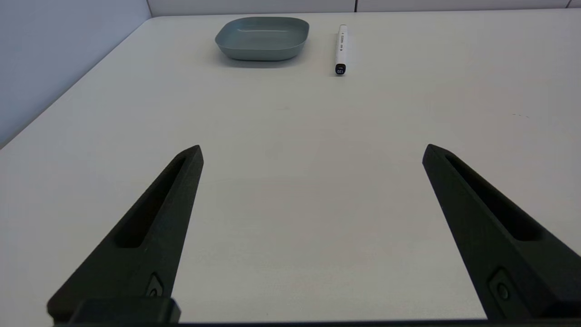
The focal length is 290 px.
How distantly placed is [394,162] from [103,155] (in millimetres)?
274

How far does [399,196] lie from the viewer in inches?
9.12

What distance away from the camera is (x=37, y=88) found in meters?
0.343

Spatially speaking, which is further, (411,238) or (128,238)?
(411,238)

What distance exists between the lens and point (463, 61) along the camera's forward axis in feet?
1.339

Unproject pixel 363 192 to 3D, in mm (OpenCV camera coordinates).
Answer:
(55, 20, 236)

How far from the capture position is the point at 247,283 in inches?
7.20

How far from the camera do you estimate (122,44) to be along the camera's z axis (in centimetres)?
49.0

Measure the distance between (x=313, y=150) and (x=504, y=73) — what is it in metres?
0.297

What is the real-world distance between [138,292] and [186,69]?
0.401m

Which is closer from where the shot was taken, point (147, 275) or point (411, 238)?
point (147, 275)

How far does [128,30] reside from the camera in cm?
50.9

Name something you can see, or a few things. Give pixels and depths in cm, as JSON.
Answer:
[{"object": "marker", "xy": [341, 49], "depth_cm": 40.6}]

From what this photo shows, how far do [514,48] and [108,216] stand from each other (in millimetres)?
565

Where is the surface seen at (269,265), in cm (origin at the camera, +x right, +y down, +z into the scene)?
(-1.6, 6.4, 19.2)

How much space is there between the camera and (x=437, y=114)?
31.5cm

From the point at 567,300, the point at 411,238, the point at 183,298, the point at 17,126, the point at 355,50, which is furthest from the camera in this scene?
the point at 355,50

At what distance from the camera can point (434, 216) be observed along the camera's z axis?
21.6 centimetres
